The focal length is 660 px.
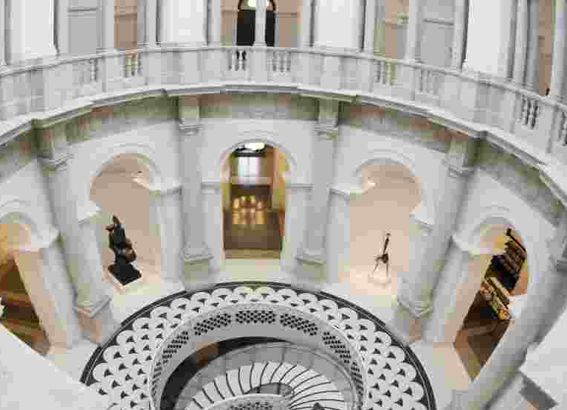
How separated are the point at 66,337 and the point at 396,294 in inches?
359

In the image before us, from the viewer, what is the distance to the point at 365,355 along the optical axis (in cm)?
1667

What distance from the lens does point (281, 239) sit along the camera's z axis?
23049 mm

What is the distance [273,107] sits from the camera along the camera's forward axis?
704 inches

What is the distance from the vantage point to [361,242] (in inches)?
826

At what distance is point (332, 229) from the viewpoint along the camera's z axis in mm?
18971

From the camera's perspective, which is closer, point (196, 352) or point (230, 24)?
point (196, 352)

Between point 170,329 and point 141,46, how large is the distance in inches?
290

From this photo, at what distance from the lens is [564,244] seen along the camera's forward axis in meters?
11.4

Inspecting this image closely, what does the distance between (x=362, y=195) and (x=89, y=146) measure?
8.63m

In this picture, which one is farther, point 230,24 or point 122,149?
point 230,24

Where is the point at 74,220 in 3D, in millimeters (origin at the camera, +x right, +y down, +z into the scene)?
(-4924, 359, 15449)

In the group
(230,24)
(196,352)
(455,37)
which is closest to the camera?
(455,37)

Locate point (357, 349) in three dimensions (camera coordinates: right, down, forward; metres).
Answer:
(1.86, 3.63, 16.82)

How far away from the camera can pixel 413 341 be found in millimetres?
17428

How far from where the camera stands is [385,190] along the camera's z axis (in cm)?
2065

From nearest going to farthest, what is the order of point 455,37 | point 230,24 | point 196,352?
point 455,37
point 196,352
point 230,24

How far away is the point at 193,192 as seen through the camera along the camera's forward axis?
18.2 meters

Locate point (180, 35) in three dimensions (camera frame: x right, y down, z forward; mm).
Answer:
(-2646, -4373, 16827)

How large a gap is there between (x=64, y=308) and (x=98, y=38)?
8.32 meters

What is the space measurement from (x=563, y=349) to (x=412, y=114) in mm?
10315

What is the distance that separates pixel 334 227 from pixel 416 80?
4873 mm
